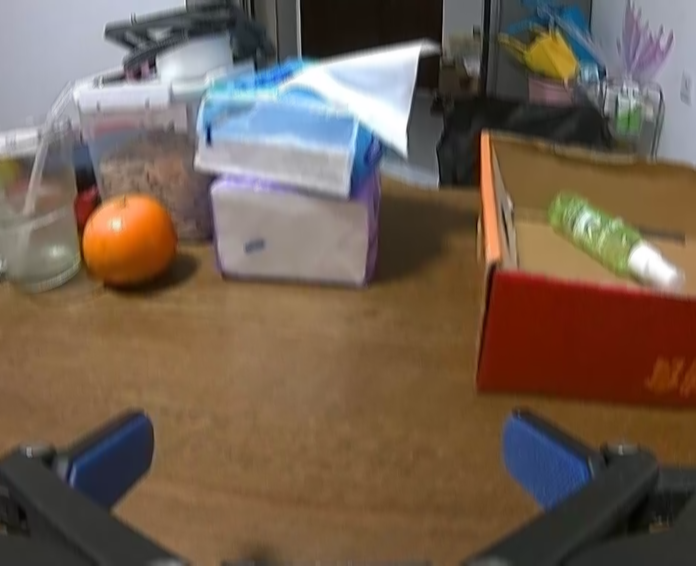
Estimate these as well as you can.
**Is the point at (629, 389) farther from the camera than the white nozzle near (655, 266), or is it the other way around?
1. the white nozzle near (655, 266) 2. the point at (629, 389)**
1

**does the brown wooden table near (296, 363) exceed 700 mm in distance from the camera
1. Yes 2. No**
2

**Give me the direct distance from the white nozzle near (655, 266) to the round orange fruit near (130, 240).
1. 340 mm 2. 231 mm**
1

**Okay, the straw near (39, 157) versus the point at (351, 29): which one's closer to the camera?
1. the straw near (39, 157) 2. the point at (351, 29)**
1

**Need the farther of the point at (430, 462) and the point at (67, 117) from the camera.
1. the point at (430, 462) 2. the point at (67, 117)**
2

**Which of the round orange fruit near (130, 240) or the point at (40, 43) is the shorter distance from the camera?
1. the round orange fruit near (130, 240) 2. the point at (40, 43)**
1

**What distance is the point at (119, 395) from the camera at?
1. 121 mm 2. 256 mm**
2

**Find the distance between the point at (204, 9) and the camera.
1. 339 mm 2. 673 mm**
1

